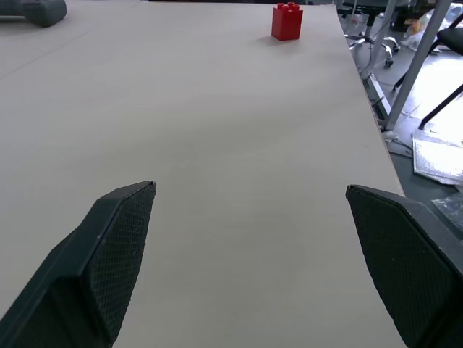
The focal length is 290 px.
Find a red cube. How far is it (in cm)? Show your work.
Location: (286, 21)
Edge pixels: (273, 20), (301, 22)
Size in pixels = sqrt((301 - 273)**2 + (22 - 20)**2) = 28 px
Real size ~ 4.1 cm
Depth = focal length * real size / size in pixels = 290 * 4.1 / 28 = 42.5 cm
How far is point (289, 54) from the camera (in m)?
0.376
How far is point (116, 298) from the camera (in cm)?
6.8
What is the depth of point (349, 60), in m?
0.360
